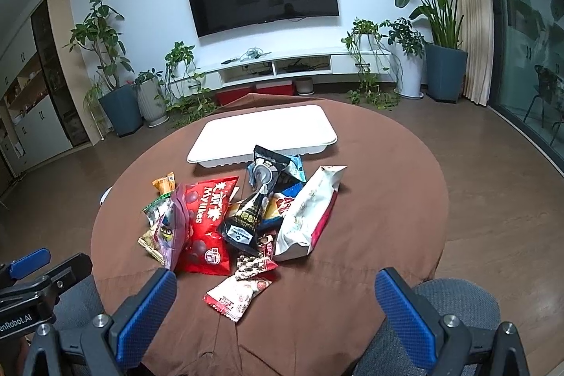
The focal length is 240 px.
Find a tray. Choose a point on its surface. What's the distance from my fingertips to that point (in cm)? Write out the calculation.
Where the fingertips would meet: pixel (275, 267), depth ≈ 12.9 cm
Tray: pixel (263, 134), depth ≈ 50.2 cm
Forward = object depth - fingertip depth = 50.2 - 12.9 = 37.3 cm
Right of the fingertips ≈ -2.4 cm
Down from the fingertips ≈ -17.7 cm
Straight-line distance = √(forward² + right² + down²) = √(37.3² + (-2.4)² + (-17.7)²) = 41.4 cm
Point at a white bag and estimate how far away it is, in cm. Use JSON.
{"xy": [308, 213], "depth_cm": 28.5}
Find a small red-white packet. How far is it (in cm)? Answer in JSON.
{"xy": [237, 296], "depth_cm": 22.3}
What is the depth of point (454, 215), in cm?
87.8
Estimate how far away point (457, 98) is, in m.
1.768
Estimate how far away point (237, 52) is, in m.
2.125
